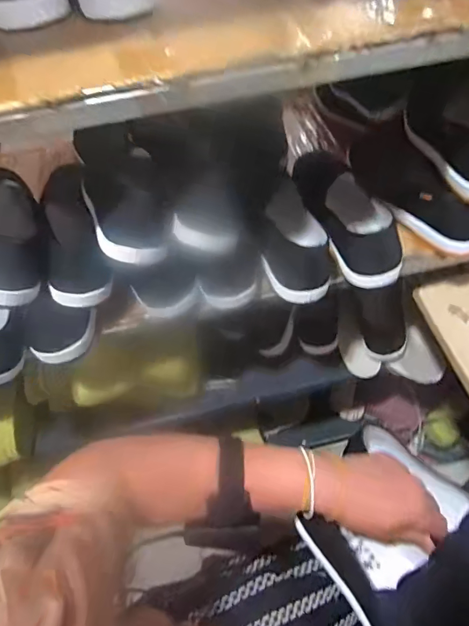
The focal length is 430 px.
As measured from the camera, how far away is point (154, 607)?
1.518 feet

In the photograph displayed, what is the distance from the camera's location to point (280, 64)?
1.148 feet

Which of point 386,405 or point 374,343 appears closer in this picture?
point 374,343

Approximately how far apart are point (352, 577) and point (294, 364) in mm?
483

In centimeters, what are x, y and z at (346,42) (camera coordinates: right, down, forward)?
(9.0, -21.8, 34.5)

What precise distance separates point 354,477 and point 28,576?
0.26m

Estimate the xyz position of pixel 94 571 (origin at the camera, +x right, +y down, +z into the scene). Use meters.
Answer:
(-0.084, 0.154, 0.256)

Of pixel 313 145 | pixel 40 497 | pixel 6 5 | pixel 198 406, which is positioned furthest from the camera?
pixel 198 406

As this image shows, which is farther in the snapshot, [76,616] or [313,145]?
[313,145]

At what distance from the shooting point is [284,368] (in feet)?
2.79

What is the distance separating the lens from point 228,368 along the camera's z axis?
85.9cm

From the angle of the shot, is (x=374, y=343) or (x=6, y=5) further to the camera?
(x=374, y=343)

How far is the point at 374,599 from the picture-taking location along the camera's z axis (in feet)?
1.22

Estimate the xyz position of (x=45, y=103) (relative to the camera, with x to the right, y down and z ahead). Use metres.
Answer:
(-0.146, -0.162, 0.332)

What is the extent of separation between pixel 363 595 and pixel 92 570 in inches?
9.84

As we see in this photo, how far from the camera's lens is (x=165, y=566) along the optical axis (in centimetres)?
77.0

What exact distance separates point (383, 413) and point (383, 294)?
419 mm

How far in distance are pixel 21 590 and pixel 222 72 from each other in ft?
1.21

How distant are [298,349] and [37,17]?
2.106 feet

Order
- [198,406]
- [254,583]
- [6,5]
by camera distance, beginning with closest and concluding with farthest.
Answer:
[6,5] < [254,583] < [198,406]

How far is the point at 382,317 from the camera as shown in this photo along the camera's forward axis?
80.5 cm

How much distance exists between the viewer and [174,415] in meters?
0.88

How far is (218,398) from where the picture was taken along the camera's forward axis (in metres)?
0.87
